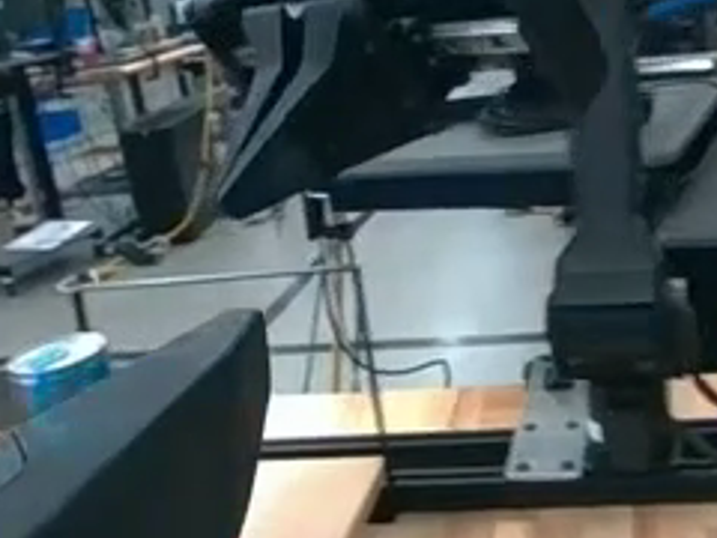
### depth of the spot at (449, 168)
102.6 centimeters

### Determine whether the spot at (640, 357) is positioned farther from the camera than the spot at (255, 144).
yes

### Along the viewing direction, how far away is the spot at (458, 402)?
81.1 centimeters

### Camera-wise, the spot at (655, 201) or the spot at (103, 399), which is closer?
the spot at (103, 399)

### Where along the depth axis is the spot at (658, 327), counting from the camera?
58.3 centimeters

